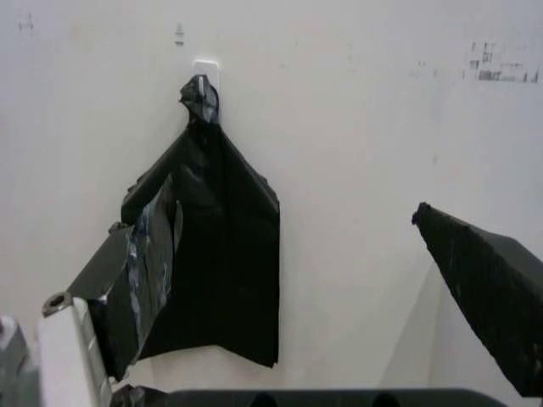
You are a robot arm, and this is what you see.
The point at (39,96) is how far from the camera?
Options: 10.2 inches | 20.6 inches
20.6 inches
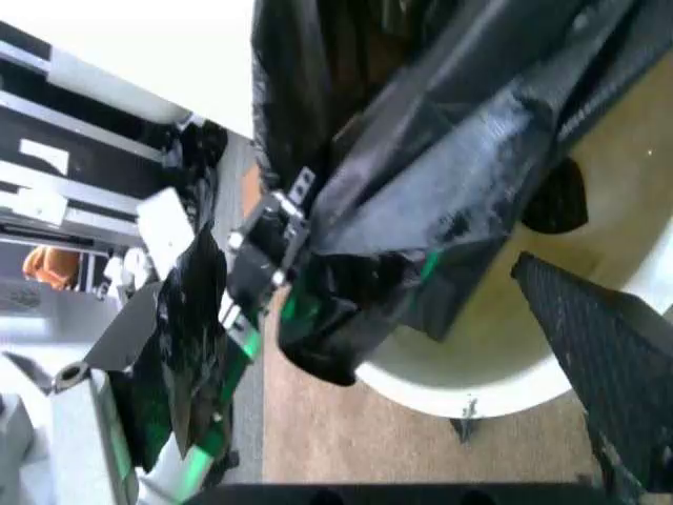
The point at (491,475) is how far from the camera?
Options: 17.0 inches | 31.5 inches | 58.4 inches | 9.2 inches
17.0 inches
